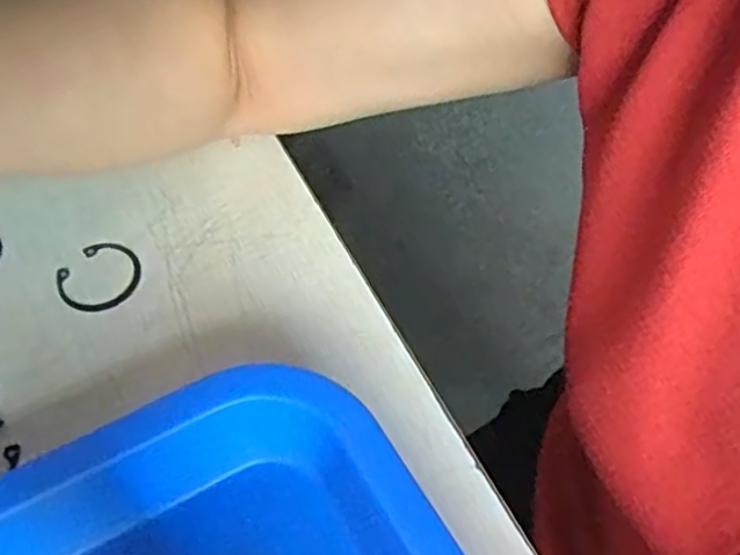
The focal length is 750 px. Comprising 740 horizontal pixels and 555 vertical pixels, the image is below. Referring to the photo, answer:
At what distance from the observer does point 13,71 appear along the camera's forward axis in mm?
231

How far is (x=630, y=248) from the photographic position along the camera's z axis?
24.5 cm

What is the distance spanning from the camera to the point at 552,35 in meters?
0.259

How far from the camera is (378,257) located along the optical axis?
1240 mm

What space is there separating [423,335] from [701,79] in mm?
1036

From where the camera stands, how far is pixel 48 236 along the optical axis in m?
0.340

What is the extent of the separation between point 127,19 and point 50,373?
0.145m

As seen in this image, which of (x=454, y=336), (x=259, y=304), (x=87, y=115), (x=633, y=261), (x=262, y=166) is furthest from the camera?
(x=454, y=336)

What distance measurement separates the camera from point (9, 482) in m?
0.242

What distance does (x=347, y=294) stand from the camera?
32.4 cm

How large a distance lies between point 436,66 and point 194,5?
10.6 centimetres

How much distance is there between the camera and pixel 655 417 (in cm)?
24.2

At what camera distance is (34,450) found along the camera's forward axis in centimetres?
28.5

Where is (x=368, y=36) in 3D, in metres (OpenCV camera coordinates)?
(-0.001, -0.090, 0.281)

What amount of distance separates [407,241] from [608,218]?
992 millimetres

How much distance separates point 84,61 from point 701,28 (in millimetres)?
195

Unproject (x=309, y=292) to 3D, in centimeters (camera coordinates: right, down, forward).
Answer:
(-2.7, 0.7, 32.8)

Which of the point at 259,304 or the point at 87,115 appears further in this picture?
the point at 259,304

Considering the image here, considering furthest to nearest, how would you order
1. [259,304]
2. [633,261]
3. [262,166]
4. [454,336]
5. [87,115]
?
1. [454,336]
2. [262,166]
3. [259,304]
4. [87,115]
5. [633,261]

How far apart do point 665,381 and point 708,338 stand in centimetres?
2.2

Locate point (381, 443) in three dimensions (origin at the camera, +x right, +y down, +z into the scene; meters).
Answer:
(0.004, 0.054, 0.246)

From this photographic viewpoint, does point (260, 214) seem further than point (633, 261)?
Yes
